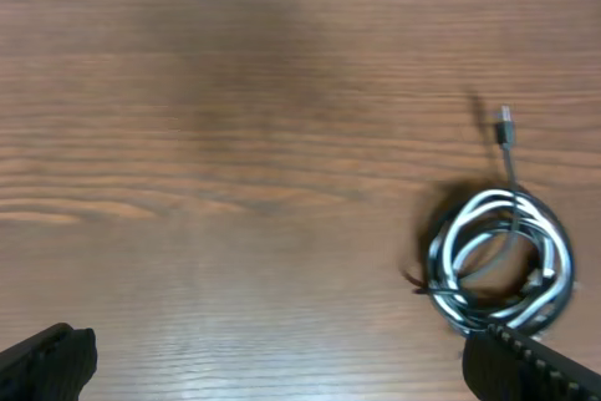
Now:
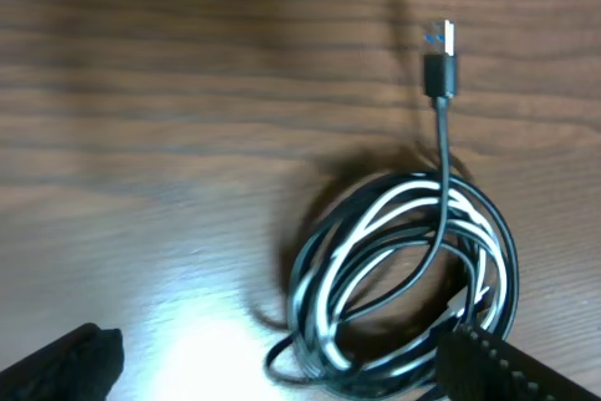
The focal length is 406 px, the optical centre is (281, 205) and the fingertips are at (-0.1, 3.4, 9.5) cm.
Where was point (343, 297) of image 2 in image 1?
[459, 258]
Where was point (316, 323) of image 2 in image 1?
[444, 264]
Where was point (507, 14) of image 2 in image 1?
[545, 106]
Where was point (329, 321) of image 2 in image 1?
[451, 266]
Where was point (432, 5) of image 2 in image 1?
[497, 103]
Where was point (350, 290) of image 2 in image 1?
[463, 256]
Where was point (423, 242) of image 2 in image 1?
[505, 229]
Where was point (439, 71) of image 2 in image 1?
[503, 129]
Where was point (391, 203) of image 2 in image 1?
[481, 202]
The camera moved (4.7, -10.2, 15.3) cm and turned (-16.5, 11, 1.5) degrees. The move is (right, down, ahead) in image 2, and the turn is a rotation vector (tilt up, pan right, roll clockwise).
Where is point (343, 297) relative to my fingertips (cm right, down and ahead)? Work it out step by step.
Match in image 1: (459, 258)
Lens distortion: small
With the camera's turn undone = (459, 258) rotated by (16.5, -11, -1.5) degrees = (372, 137)
Shift in y = 137 - 297 = -160 px
Pixels from centre = 137 - 205 = -68 px
Depth = (focal length · move down - pixels from centre · move ahead) / shift = (406 · (-10.2) - (-68) · 15.3) / (-160) = (-4141.2 - (-1040.4)) / (-160) = -3100.8 / (-160) = 19.4 cm
Right of the camera = (x - centre x) · depth / focal length = (343 - 281) · 19.4 / 406 = 3.0 cm
Down from the camera = (y - centre y) · depth / focal length = (297 - 205) · 19.4 / 406 = 4.4 cm
Offset = (right, down, depth) - fingertips = (3.0, 4.4, 19.4) - (-0.1, 3.4, 9.5) = (3.1, 1.0, 9.9) cm
Between the fingers? no
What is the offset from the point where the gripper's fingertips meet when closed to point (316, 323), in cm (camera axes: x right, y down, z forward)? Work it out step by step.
Match in image 1: (444, 264)
Lens distortion: small
With the camera's turn undone = (444, 264) rotated by (16.5, -11, -1.5) degrees = (359, 143)
Shift in y = 143 - 323 = -180 px
Pixels from centre = 143 - 205 = -62 px
Depth = (focal length · move down - pixels from centre · move ahead) / shift = (406 · (-10.2) - (-62) · 15.3) / (-180) = (-4141.2 - (-948.6)) / (-180) = -3192.6 / (-180) = 17.7 cm
Right of the camera = (x - centre x) · depth / focal length = (316 - 281) · 17.7 / 406 = 1.5 cm
Down from the camera = (y - centre y) · depth / focal length = (323 - 205) · 17.7 / 406 = 5.1 cm
Offset = (right, down, depth) - fingertips = (1.5, 5.1, 17.7) - (-0.1, 3.4, 9.5) = (1.6, 1.7, 8.2) cm
Between the fingers? no
